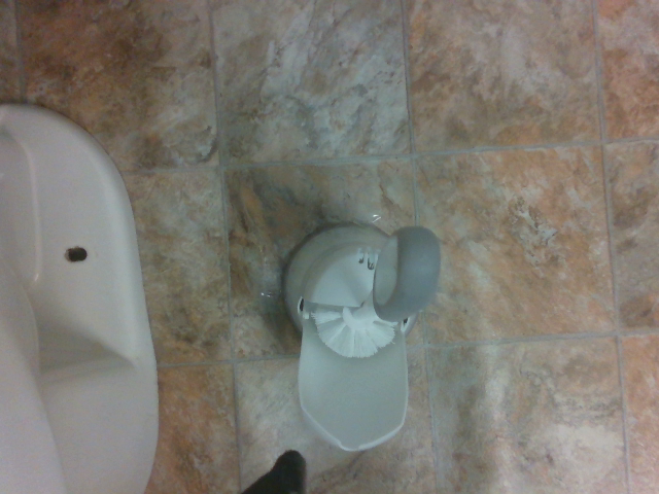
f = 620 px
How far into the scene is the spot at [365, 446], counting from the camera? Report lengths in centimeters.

Maybe 47.6 centimeters.

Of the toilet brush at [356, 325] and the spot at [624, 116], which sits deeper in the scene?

It would be the spot at [624, 116].

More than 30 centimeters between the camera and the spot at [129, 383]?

Yes.

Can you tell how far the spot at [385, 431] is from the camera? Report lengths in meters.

0.487 meters from the camera.

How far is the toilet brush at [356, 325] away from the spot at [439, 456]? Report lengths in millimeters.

Somewhere around 204 millimeters.

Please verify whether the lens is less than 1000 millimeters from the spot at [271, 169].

Yes.

